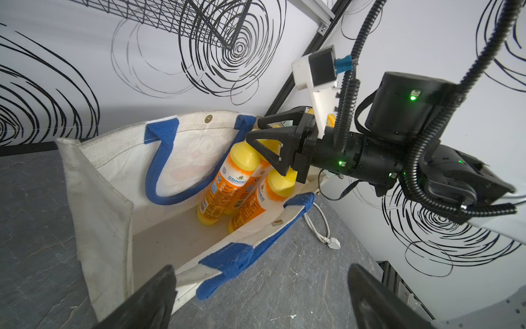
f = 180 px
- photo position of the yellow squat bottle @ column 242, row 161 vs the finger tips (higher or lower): higher
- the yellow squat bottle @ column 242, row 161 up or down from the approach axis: down
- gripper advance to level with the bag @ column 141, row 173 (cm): 14.7
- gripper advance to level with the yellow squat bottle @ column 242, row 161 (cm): 20.1
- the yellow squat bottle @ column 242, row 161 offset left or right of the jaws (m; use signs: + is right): -0.030
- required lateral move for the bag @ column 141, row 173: left
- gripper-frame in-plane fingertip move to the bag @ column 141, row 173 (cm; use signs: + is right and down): (-15.5, 2.7)
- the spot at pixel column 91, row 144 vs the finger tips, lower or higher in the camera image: higher
